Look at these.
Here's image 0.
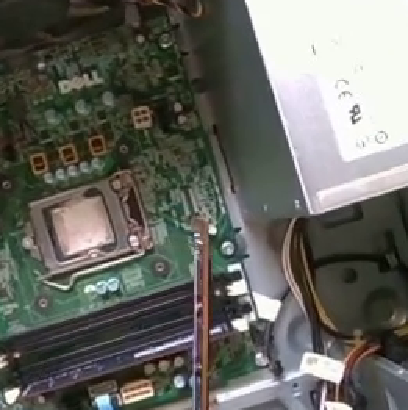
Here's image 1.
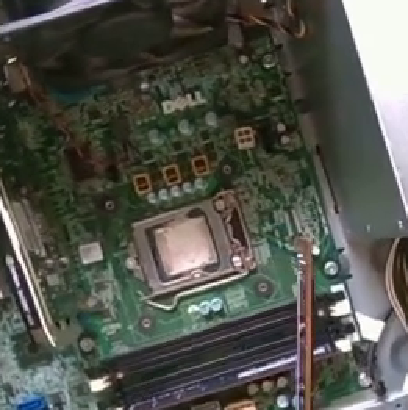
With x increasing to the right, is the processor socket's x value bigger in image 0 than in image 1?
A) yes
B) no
B)
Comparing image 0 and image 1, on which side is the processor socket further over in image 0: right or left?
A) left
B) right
A)
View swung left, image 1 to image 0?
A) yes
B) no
B)
